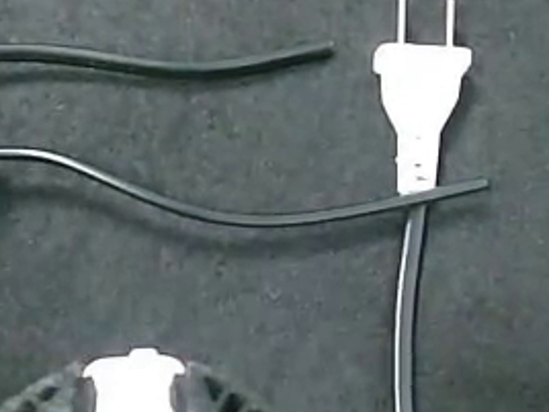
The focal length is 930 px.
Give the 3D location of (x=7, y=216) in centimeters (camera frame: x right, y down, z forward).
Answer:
(-7.0, 0.3, 24.0)

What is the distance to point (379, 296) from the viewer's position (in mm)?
235

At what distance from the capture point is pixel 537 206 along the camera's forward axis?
244mm

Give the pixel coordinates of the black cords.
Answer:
(166, 208)

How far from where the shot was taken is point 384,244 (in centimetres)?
24.0

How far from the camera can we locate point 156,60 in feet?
0.838

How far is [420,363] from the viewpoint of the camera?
230 millimetres

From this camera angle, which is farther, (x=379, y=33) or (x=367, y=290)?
(x=379, y=33)

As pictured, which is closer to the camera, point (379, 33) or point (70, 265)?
point (70, 265)

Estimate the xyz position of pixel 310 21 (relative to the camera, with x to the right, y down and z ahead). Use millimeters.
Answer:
(10, -50, 261)

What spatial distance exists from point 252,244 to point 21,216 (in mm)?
61

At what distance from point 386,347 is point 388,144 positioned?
0.054 meters

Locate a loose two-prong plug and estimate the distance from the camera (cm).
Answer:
(418, 83), 24.9 cm

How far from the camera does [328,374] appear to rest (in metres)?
0.228

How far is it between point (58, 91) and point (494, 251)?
0.402 feet

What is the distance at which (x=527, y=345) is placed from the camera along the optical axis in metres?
0.232

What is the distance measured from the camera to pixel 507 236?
241 millimetres

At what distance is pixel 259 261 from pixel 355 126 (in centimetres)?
4.5
